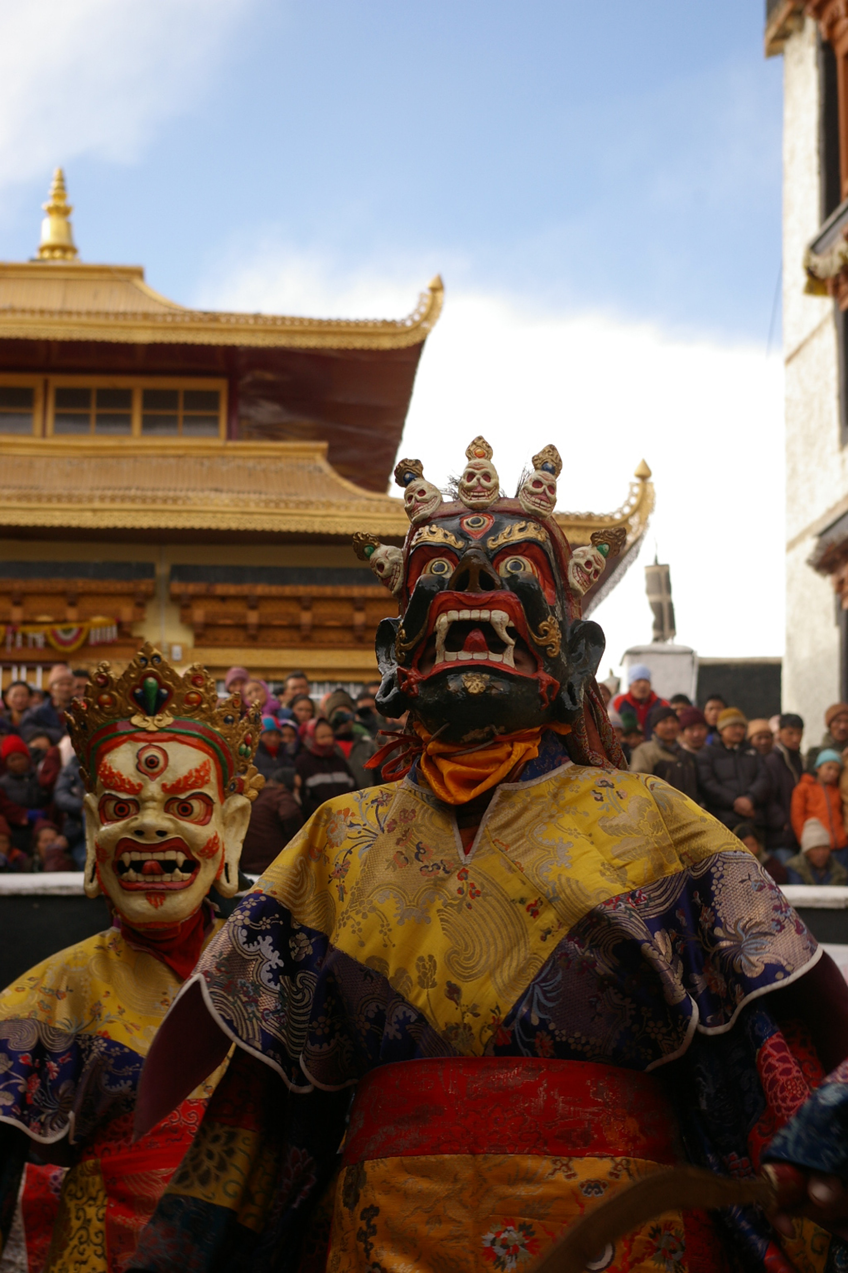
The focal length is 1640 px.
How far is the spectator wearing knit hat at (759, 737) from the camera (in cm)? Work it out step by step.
Edge pixels: (763, 718), (763, 756)
Physical span ≈ 22.2 cm
Span in the image = 756 - 718 = 38 px
Depth = focal length · physical span / span in the image = 1640 · 22.2 / 38 = 958.1 cm
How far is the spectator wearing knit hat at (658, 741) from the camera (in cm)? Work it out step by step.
Edge pixels: (669, 706), (643, 772)
Physical span ≈ 38.6 cm
Span in the image = √((669 - 643)² + (772 - 706)²) = 71 px
Depth = focal length · physical span / span in the image = 1640 · 38.6 / 71 = 891.6 cm
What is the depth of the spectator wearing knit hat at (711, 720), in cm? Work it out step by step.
Edge pixels: (722, 698), (706, 743)
Physical span ≈ 31.2 cm
Span in the image = √((722 - 706)² + (743 - 698)²) = 48 px
Depth = focal length · physical span / span in the image = 1640 · 31.2 / 48 = 1066.0 cm
